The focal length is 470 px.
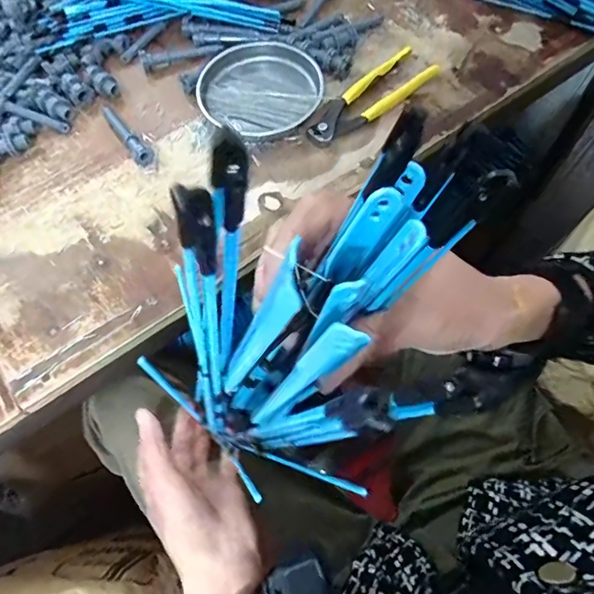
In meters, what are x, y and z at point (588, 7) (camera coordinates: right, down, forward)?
(0.329, -0.327, 0.527)

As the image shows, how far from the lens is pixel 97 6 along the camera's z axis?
0.54m

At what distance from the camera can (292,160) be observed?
484 millimetres

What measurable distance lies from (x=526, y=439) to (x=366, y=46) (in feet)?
1.54

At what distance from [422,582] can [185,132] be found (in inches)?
19.06

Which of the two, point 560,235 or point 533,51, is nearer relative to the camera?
point 533,51

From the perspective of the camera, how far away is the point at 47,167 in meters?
0.49

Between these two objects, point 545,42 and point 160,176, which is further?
point 545,42

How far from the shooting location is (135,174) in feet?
1.57

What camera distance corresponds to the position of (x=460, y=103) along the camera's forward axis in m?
0.50

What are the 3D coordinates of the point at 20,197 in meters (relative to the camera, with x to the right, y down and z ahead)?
(-0.280, -0.101, 0.471)

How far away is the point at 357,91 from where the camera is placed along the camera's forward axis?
19.58 inches

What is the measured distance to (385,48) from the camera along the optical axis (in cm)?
54.7

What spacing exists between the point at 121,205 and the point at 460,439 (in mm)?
427

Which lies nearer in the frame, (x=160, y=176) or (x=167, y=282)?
(x=167, y=282)

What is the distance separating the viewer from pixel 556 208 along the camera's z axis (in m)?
1.02

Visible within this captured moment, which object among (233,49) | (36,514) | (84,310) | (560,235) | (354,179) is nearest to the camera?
(84,310)

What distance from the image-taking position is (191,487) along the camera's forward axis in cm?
34.0

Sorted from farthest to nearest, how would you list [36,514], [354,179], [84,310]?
[36,514]
[354,179]
[84,310]

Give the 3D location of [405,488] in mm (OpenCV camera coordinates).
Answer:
(124, 219, 534)

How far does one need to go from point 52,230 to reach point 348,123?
317 millimetres

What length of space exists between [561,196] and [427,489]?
2.528ft

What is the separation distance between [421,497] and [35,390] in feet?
1.30
